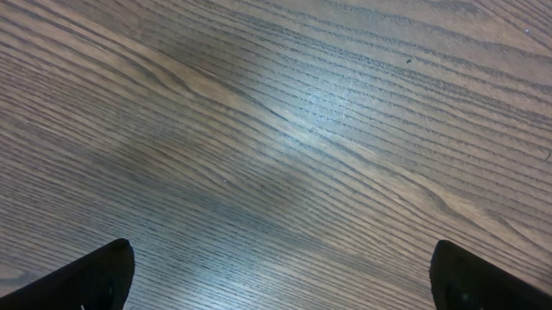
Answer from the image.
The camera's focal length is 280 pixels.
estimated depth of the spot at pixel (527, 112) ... 21 centimetres
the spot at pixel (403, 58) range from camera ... 19 centimetres
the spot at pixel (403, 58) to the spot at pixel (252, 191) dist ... 14 centimetres
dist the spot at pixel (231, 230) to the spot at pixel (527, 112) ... 23 centimetres
